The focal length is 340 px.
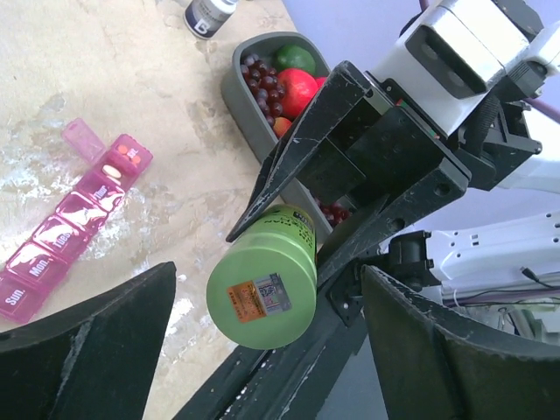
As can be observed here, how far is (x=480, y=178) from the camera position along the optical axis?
0.914ft

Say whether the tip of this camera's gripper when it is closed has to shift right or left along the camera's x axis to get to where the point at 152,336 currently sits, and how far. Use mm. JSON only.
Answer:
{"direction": "left", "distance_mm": 37}

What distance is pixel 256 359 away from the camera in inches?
16.69

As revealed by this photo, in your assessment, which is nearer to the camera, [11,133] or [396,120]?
[396,120]

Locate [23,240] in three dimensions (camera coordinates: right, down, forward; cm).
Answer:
(-22.6, 2.4, 29.0)

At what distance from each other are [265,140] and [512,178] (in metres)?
0.303

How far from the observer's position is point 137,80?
0.415 m

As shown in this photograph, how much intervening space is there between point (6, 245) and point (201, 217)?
0.193m

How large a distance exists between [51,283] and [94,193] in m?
0.089

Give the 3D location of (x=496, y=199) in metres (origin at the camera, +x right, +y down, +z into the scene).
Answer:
(0.444, -0.029, 0.711)

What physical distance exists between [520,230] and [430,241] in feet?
0.366

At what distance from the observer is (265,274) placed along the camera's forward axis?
146 mm

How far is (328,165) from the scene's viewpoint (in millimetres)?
235

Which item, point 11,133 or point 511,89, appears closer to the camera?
point 511,89

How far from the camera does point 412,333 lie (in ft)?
0.275

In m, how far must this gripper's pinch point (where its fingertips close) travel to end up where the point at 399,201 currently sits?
0.094

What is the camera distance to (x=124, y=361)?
0.096m

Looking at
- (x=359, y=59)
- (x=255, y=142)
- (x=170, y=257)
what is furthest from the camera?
(x=359, y=59)

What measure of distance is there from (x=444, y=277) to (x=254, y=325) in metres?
0.419

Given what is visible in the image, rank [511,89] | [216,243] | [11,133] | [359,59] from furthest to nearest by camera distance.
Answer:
[359,59] > [216,243] > [11,133] > [511,89]

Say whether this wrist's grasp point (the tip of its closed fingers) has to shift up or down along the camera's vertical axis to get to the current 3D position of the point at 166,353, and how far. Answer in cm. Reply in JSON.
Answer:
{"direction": "down", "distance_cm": 12.0}

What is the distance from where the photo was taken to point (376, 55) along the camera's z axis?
2.327 feet

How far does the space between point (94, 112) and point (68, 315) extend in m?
0.345

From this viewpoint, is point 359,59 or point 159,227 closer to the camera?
point 159,227

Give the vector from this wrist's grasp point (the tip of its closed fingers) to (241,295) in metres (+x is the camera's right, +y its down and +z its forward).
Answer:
(-0.011, 0.012, 0.001)

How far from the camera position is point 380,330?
11.0cm

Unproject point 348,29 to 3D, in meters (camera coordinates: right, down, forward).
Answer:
(0.134, -0.388, 0.717)
